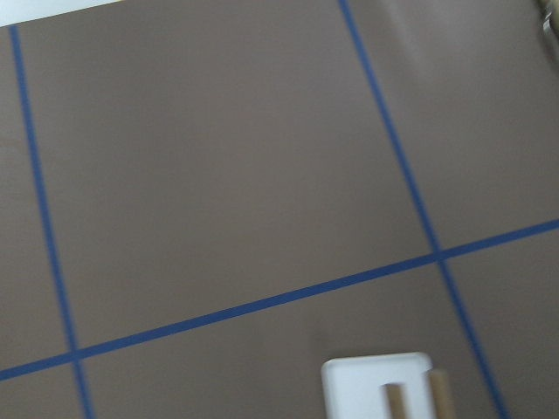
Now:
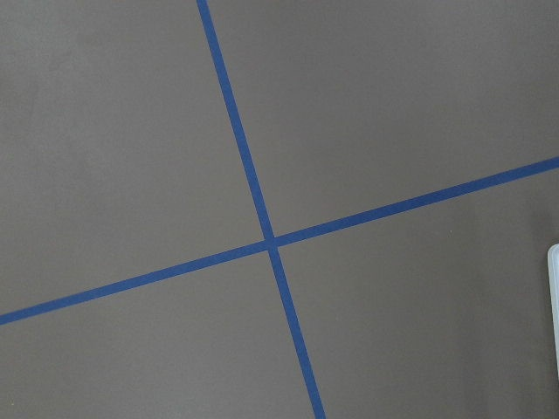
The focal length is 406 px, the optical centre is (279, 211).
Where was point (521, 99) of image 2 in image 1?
[474, 132]
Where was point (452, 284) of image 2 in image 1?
[416, 308]
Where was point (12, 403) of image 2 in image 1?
out of view
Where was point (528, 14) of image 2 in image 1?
[477, 52]
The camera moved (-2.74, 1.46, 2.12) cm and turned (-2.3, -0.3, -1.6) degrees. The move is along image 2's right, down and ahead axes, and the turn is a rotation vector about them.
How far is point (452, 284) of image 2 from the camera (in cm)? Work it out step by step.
In image 1: (416, 308)
Lens distortion: small
With the camera's turn undone = (416, 308) rotated by (2.3, 0.3, 1.6) degrees = (415, 295)
Disparity in x = 415 - 452 = -37 px
Pixels from centre = 415 - 279 = 136 px
Depth = (focal length × move right - pixels from centre × move ahead) / disparity = (406 × (-2.74) - 136 × 2.12) / (-37) = (-1112.44 - 288.32) / (-37) = -1400.76 / (-37) = 37.9 cm
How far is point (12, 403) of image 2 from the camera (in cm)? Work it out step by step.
In image 1: out of view, so can't triangulate
Depth ≈ 41.1 cm
